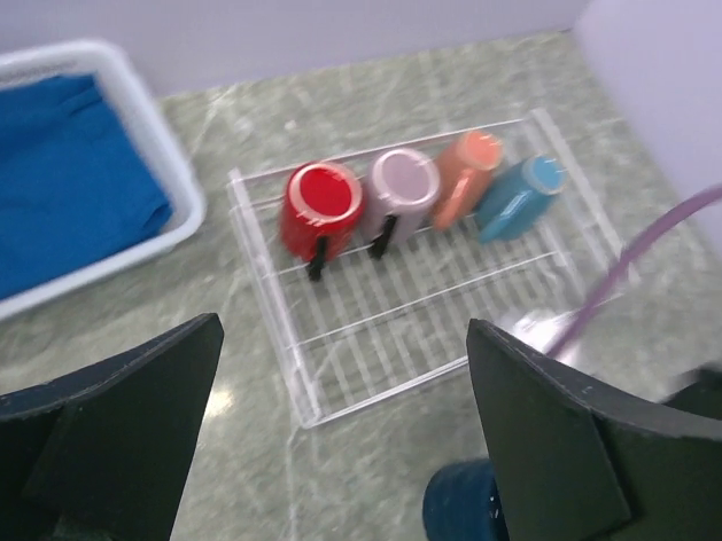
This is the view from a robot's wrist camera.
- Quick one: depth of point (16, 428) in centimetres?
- 6.2 cm
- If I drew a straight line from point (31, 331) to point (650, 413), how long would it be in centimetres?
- 56.5 cm
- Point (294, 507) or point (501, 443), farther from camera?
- point (294, 507)
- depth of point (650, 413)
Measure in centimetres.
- 7.2 cm
